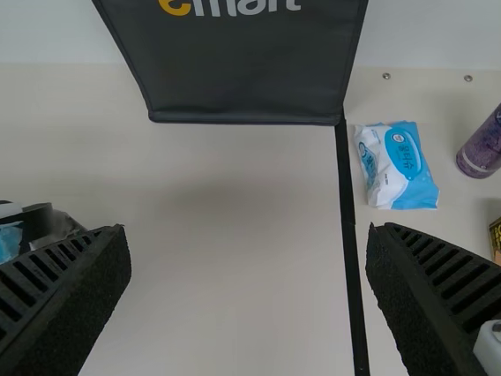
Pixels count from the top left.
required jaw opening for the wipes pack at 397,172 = 0.082m
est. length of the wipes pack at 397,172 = 0.115m
